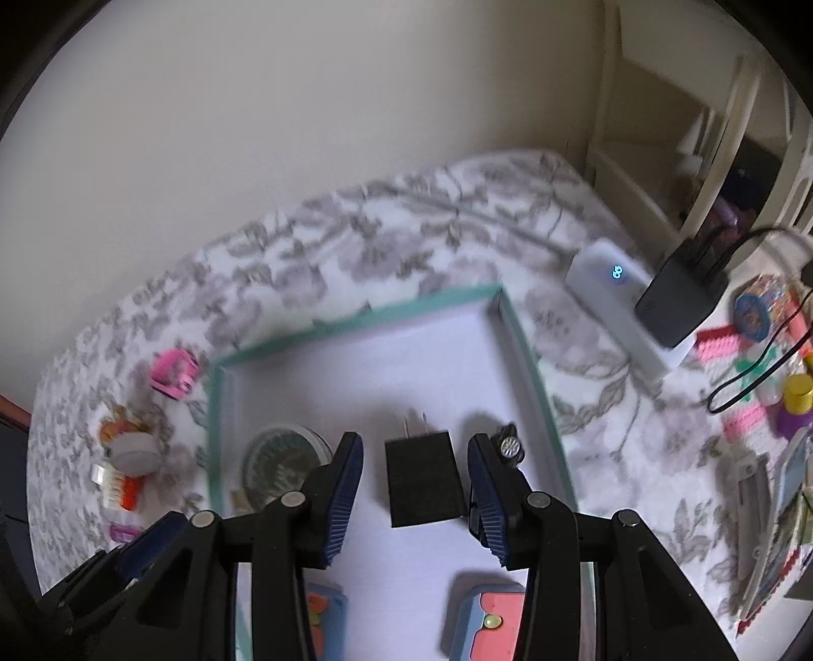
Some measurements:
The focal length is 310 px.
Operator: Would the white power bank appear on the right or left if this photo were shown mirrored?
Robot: Left
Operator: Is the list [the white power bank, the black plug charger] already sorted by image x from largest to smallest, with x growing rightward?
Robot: Yes
